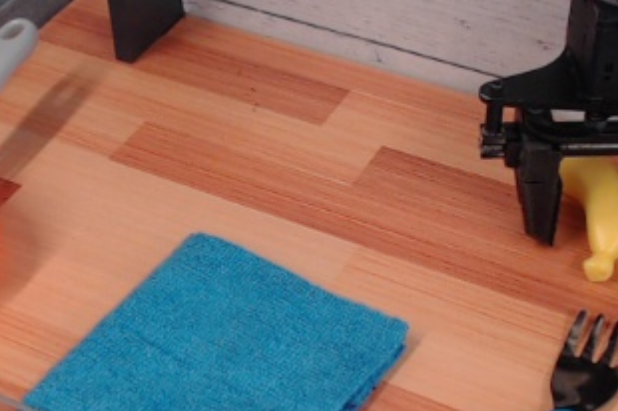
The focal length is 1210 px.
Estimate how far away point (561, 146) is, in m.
0.451
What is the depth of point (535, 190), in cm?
46.2
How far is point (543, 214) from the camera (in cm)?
47.1
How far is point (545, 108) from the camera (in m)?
0.457
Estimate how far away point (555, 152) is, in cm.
45.1
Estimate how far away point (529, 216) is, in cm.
47.2
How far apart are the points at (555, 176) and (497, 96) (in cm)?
3.9
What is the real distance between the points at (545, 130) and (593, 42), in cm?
3.8
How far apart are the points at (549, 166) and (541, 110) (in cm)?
2.1
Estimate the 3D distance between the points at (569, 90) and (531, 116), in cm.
1.7
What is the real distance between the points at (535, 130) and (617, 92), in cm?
3.3
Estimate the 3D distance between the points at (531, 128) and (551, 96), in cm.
1.5
